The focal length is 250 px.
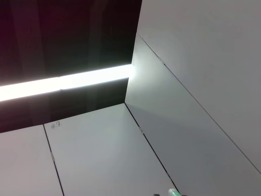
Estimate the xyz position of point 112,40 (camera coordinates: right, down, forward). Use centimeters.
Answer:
(-19.3, -54.5, 232.4)

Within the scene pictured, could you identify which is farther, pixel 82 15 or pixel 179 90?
pixel 82 15

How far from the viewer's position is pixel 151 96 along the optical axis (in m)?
1.037

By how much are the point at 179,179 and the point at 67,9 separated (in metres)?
1.529

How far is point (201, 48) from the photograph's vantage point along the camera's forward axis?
709 mm

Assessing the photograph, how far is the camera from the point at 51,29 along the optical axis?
1.934 meters

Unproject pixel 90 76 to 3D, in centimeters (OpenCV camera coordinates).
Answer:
(-38.3, -19.9, 218.4)

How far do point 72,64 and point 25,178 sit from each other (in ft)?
4.722

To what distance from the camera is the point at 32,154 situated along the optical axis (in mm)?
1044

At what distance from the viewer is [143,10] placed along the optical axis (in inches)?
38.28

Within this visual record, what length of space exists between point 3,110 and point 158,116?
1734mm

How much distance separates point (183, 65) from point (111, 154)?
521 millimetres

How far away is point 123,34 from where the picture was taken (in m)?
2.347

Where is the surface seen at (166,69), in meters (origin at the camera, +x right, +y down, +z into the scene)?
(0.120, -0.107, 0.901)

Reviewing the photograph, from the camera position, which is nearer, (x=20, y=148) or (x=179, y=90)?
(x=179, y=90)

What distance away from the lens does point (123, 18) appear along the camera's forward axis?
223.4 centimetres

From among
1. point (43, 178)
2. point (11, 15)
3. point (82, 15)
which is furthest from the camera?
point (82, 15)

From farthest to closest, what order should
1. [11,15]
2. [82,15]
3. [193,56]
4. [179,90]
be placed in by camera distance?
[82,15]
[11,15]
[179,90]
[193,56]

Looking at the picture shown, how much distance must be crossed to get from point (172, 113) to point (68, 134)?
0.510m

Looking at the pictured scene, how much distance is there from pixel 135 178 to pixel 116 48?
163.9cm

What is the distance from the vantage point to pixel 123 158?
1.068m

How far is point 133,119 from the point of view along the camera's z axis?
49.01 inches

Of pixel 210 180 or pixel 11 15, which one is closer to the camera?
pixel 210 180
